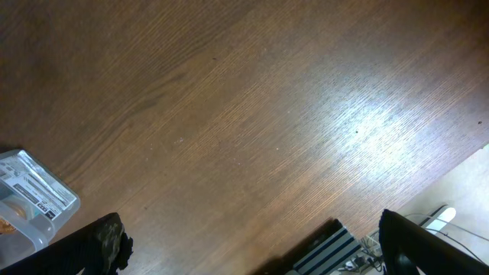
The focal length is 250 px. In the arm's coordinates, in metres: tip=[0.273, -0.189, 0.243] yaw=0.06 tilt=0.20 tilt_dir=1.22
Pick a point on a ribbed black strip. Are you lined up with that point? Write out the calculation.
Ribbed black strip: pixel (311, 257)
Going straight down, the gripper lands at: (228, 117)
Gap right in the picture ≈ 0.129 m
Gap up in the picture ≈ -0.225 m
Picture right, in the arm's axes = (cos(yaw), sin(yaw)) = (cos(0.06), sin(0.06)) = (0.998, 0.060)
Picture up, in the arm's axes = (-sin(yaw), cos(yaw)) = (-0.060, 0.998)
Move = gap right × picture right + gap up × picture up = 0.129 × (0.998, 0.060) + (-0.225) × (-0.060, 0.998) = (0.142, -0.217) m
Target = tip + move = (0.273, -0.189) + (0.142, -0.217) = (0.415, -0.406) m
Distance to move = √(0.142² + (-0.217)²) = 0.259 m
Lined up (within 0.02 m)? 0.259 ≥ 0.02, so no
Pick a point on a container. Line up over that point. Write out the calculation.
Container: pixel (40, 203)
Going straight down, the gripper lands at: (228, 117)
Gap right in the picture ≈ -0.225 m
Gap up in the picture ≈ -0.091 m
Picture right, in the arm's axes = (cos(yaw), sin(yaw)) = (cos(0.06), sin(0.06)) = (0.998, 0.060)
Picture up, in the arm's axes = (-sin(yaw), cos(yaw)) = (-0.060, 0.998)
Move = gap right × picture right + gap up × picture up = -0.225 × (0.998, 0.060) + (-0.091) × (-0.060, 0.998) = (-0.219, -0.104) m
Target = tip + move = (0.273, -0.189) + (-0.219, -0.104) = (0.054, -0.293) m
Distance to move = √((-0.219)² + (-0.104)²) = 0.242 m
Already lined up (within 0.02 m)? 0.242 ≥ 0.02, so no
